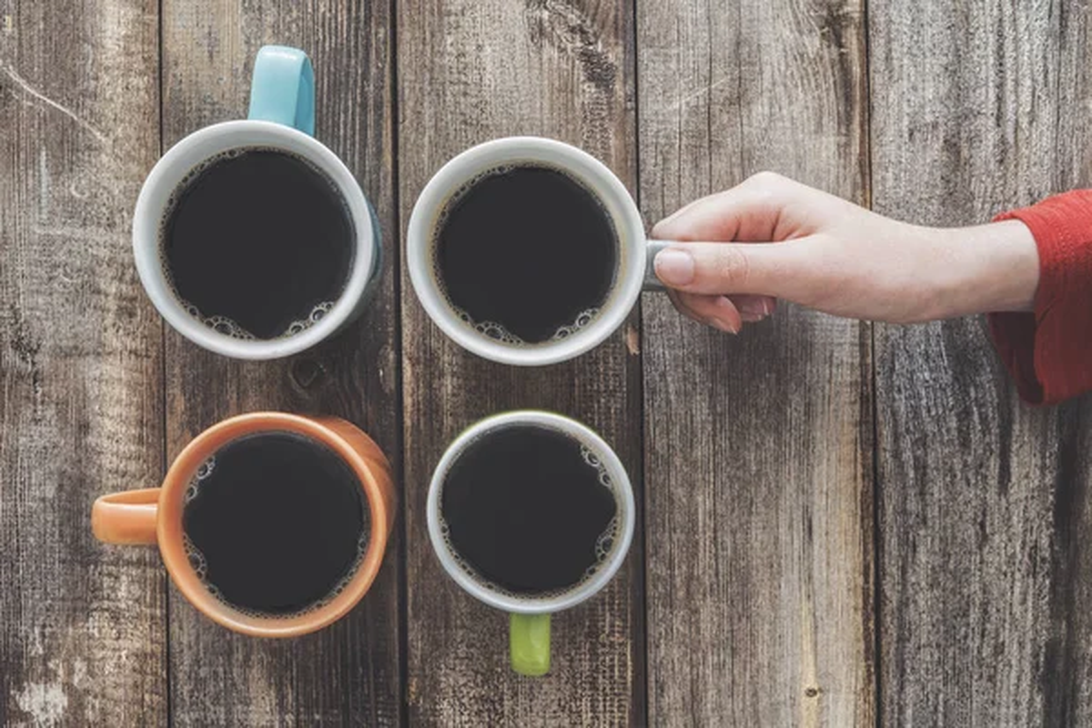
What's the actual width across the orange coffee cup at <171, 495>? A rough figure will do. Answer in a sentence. It measures about 83 millimetres.
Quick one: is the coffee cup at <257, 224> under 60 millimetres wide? no
